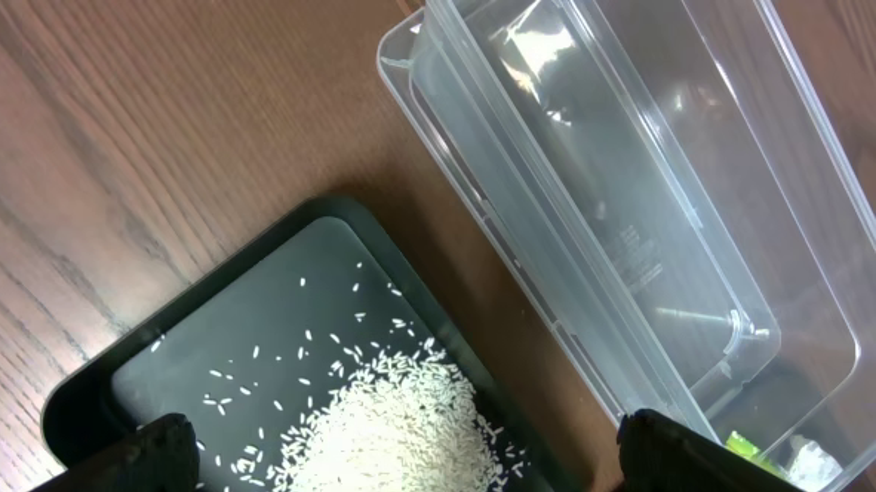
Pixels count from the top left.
Which direction and how far sideways to align the fingertips with the black tray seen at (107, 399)?
Left: 0.161m.
What distance separates the black tray from the camera?
Approximately 0.259m.
